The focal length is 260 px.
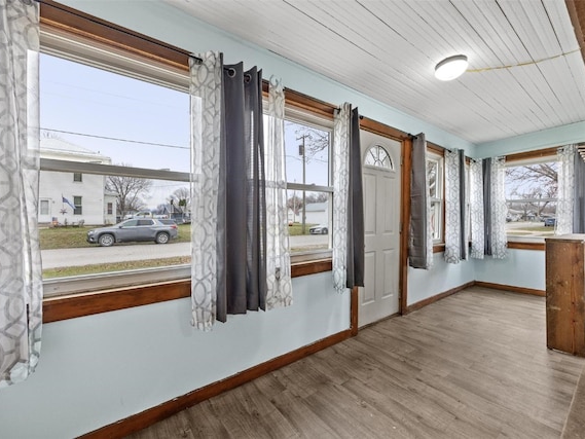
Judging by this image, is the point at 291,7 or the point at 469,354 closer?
the point at 291,7

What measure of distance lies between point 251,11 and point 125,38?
2.47ft

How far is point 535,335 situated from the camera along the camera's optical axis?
2.66 meters

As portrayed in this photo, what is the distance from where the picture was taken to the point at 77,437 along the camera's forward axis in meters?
1.36

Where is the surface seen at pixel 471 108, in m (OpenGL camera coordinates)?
(2.08, 1.29, -3.09)

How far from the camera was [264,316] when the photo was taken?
80.5 inches

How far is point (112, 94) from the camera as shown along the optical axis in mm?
1543

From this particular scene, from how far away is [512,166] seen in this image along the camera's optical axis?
4320 millimetres

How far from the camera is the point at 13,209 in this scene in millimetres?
1133

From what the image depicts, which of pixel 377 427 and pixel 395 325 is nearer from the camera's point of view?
pixel 377 427

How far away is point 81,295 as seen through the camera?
1368mm

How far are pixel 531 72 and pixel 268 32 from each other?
232 centimetres

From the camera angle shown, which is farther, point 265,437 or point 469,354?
point 469,354

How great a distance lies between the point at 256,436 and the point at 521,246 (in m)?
4.71

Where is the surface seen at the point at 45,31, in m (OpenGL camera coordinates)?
(-1.22, 0.93, -1.30)

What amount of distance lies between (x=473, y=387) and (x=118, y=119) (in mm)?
2922

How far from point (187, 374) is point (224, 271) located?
71 cm

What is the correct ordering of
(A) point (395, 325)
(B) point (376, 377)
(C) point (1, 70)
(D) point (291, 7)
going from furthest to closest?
(A) point (395, 325) → (B) point (376, 377) → (D) point (291, 7) → (C) point (1, 70)

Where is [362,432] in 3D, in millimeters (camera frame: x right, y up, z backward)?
(395, -1205, -1497)

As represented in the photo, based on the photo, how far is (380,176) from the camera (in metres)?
3.03

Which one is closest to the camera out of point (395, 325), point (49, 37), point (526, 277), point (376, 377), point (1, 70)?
point (1, 70)

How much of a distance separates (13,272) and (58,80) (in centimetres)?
100

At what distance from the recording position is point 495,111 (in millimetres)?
3172
